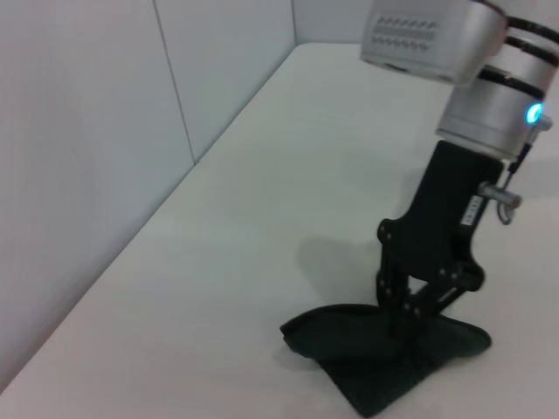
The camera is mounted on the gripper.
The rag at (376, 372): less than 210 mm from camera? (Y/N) N
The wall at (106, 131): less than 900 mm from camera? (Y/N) Y
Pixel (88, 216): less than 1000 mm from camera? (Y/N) Y
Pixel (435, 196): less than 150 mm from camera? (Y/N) N
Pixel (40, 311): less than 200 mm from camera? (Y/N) N
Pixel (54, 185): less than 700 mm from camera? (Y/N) Y
